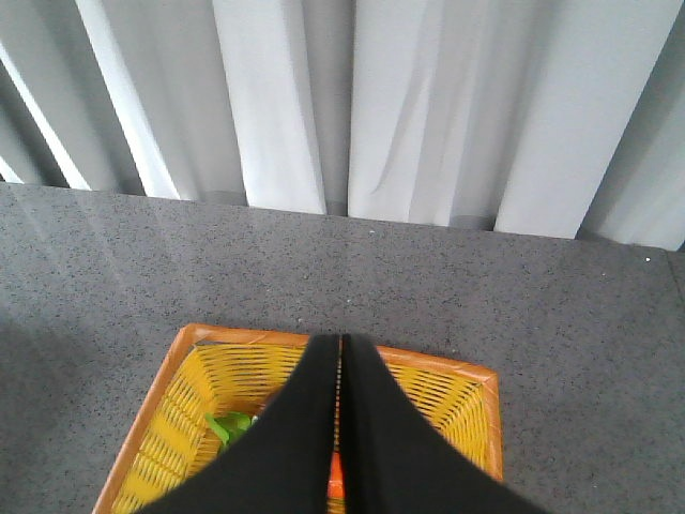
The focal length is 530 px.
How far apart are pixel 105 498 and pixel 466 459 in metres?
0.398

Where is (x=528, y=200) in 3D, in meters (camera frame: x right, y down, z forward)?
(0.215, -0.050, 0.601)

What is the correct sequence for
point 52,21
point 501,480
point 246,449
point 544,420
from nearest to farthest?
point 246,449 → point 501,480 → point 544,420 → point 52,21

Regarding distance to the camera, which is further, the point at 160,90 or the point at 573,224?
the point at 573,224

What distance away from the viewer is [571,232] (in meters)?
0.631

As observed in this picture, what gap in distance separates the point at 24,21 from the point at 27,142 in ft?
0.627

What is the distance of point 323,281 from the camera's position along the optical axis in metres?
0.600

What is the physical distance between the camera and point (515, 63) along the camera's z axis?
50.7 centimetres

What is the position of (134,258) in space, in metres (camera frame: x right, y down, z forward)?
(-0.240, 0.016, 0.621)

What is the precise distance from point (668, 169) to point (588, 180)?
7.6cm

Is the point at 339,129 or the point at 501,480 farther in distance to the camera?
the point at 339,129

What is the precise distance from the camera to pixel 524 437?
1.599 ft

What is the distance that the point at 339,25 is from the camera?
0.491 meters

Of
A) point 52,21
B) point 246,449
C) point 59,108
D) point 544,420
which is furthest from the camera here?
point 59,108

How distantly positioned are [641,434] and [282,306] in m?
0.368

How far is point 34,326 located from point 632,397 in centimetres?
60.9

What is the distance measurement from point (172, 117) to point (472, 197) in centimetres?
36.6

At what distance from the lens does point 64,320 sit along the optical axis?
567mm

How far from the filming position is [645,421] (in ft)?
1.633

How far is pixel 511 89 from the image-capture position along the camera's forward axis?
529mm

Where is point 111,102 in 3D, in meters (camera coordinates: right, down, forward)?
(-0.262, -0.164, 0.613)

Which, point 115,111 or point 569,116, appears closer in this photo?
point 569,116

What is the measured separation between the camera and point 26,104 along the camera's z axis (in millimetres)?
614
